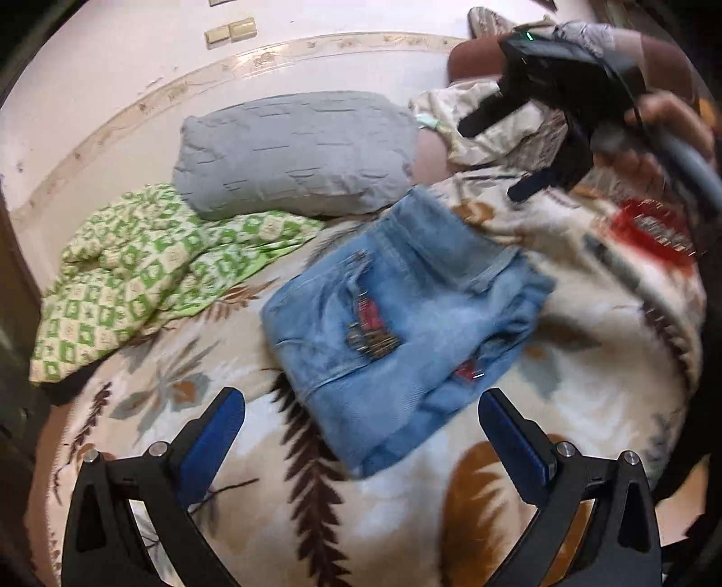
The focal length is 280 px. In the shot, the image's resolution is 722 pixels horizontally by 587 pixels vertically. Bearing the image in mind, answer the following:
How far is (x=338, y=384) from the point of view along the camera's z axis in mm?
173

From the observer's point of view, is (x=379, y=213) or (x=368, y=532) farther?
(x=379, y=213)

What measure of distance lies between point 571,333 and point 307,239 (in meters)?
0.462

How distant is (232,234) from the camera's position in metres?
0.488

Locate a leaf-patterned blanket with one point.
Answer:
(600,360)

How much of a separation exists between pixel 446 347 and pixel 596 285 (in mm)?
235

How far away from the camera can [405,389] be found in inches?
6.23

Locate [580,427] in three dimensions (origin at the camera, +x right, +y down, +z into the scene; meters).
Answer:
(0.158, 0.084, 0.137)

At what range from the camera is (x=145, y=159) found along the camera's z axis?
60.1 cm

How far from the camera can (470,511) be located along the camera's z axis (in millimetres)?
124

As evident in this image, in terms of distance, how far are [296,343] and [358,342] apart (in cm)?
5.3

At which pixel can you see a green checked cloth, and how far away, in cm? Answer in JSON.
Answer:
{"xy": [134, 271], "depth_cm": 36.8}

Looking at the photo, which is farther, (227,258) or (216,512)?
(227,258)

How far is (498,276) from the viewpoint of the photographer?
193mm

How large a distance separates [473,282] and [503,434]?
5.26 inches

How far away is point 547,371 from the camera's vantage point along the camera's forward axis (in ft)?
0.601

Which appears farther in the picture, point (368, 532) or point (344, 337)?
point (344, 337)

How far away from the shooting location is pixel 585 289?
0.239 metres

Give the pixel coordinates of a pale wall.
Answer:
(112,68)

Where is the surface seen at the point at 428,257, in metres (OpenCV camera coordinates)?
(0.059, -0.044, 0.227)

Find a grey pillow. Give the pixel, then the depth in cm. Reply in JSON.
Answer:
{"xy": [293, 148], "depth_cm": 48.5}
